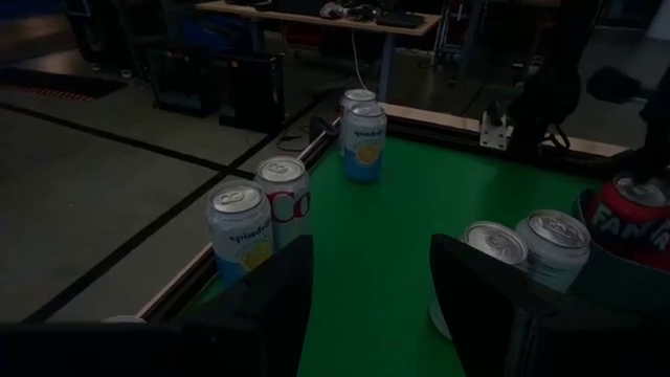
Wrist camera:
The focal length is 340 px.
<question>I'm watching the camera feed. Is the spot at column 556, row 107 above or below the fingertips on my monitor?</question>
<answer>above</answer>
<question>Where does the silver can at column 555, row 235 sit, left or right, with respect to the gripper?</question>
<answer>right</answer>
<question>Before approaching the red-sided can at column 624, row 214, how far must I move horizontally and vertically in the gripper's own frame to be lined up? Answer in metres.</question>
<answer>0.294 m right; 0.088 m down</answer>
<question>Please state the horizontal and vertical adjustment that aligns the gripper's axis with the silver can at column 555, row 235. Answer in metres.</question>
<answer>0.190 m right; 0.087 m down</answer>
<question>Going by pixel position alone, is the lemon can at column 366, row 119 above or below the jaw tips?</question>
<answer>above</answer>
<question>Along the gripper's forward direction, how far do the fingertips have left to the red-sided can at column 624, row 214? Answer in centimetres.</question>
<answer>23.1 cm</answer>
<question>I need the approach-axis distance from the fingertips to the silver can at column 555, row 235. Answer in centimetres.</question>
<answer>18.2 cm</answer>
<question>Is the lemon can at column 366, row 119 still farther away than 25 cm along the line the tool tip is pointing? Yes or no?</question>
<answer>yes</answer>
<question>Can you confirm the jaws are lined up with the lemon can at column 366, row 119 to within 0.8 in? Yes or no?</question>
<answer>no</answer>
